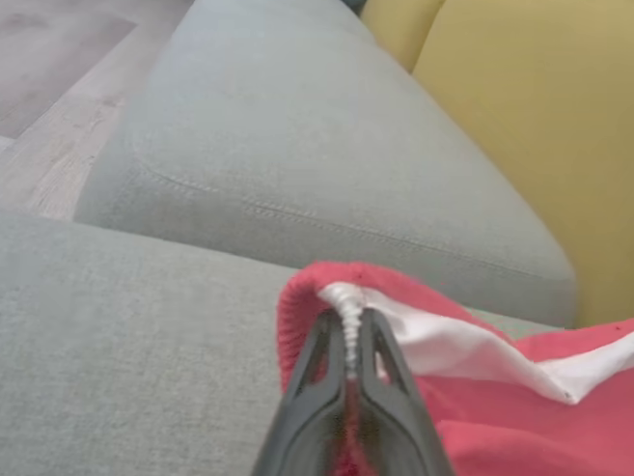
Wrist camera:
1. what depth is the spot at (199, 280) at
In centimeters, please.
I'd estimate 25.2 centimeters.
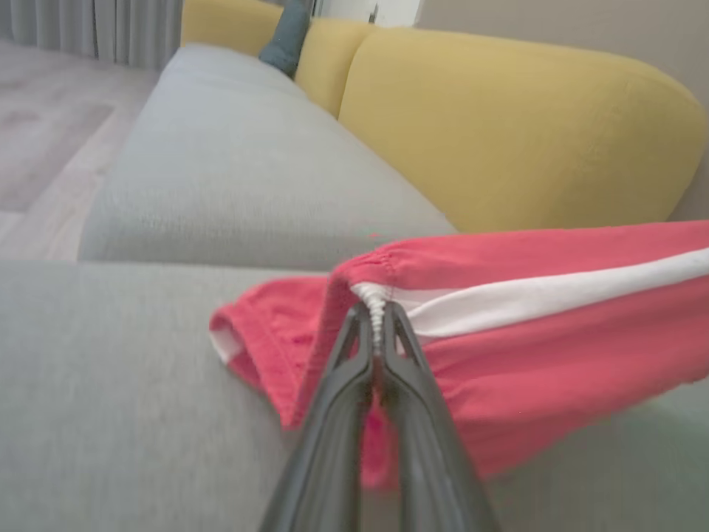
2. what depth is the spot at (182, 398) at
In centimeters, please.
I'd estimate 18.1 centimeters.
